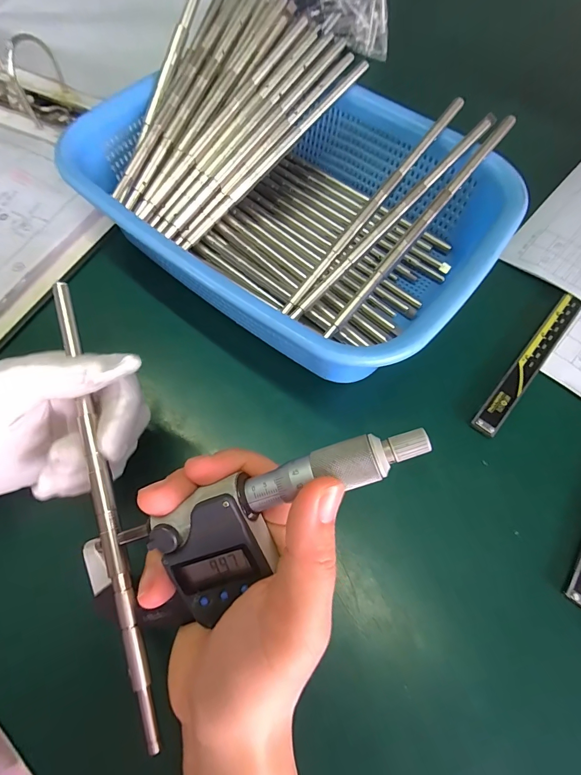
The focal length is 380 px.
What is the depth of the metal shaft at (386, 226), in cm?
25.4
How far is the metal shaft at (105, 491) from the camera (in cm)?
17.5
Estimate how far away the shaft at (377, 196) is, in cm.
25.9
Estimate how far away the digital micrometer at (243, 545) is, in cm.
16.0
